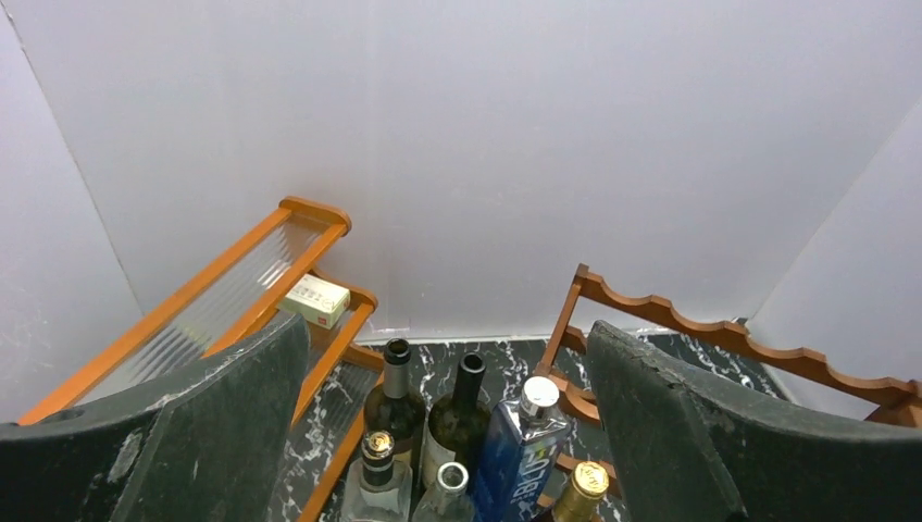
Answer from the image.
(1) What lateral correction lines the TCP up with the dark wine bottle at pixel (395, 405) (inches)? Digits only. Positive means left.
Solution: 2.4
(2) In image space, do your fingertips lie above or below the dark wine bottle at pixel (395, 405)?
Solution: above
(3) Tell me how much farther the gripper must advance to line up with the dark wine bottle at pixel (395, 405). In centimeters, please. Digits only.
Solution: 13.4
